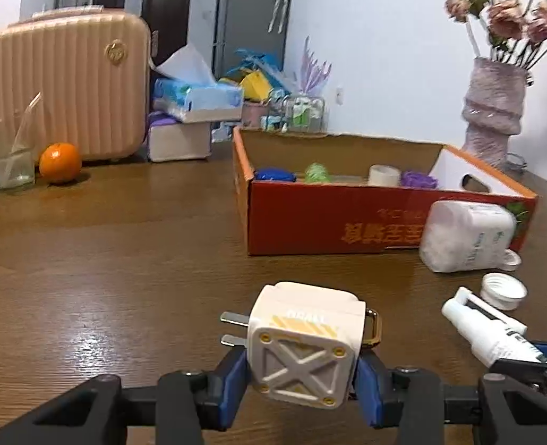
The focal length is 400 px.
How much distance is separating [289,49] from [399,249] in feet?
9.200

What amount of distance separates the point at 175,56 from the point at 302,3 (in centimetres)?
239.6

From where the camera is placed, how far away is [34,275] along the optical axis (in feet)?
0.983

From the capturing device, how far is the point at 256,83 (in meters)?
2.624

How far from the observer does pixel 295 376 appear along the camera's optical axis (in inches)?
5.40

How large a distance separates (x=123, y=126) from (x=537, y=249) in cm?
59.9

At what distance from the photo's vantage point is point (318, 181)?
0.465 m

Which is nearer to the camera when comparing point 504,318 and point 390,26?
point 504,318

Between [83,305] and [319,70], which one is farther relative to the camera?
[319,70]

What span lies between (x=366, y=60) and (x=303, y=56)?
3.067 feet

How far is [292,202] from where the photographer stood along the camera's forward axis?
1.088 ft

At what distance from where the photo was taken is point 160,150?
0.590m

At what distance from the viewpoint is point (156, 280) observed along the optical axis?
30.8cm

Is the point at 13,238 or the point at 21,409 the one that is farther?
the point at 13,238

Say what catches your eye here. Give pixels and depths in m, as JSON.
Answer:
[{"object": "pink case", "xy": [61, 86], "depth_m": 0.500}, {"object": "red cardboard box", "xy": [334, 225], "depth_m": 0.347}, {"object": "cream cube-shaped plug adapter", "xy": [306, 344], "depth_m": 0.134}]

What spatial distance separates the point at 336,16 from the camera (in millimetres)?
1995

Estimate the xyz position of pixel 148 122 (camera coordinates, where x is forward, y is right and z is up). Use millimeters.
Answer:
(593, -198, 159)

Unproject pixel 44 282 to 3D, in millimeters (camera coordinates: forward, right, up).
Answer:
(291, -194, -46)
